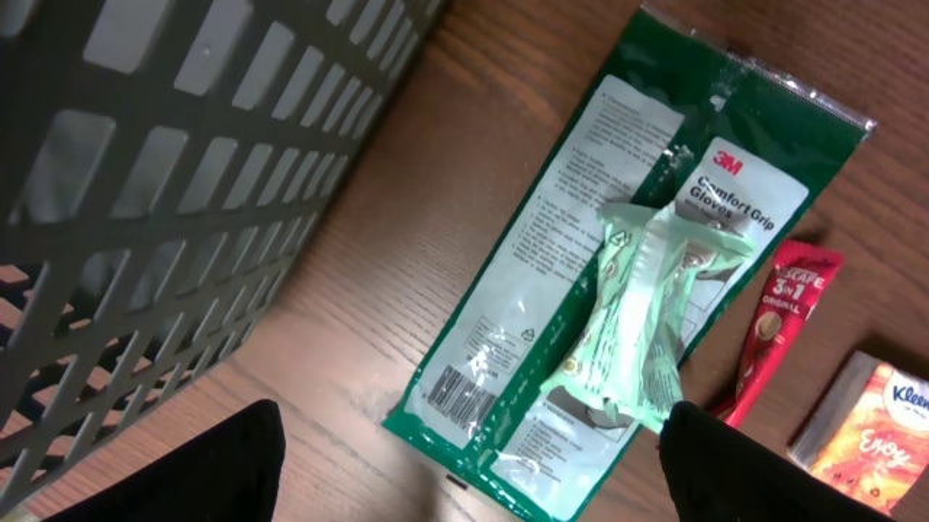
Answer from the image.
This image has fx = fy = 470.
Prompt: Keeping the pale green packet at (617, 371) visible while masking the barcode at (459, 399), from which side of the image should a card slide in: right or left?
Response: left

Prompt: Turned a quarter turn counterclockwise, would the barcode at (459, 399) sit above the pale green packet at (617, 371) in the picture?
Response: no

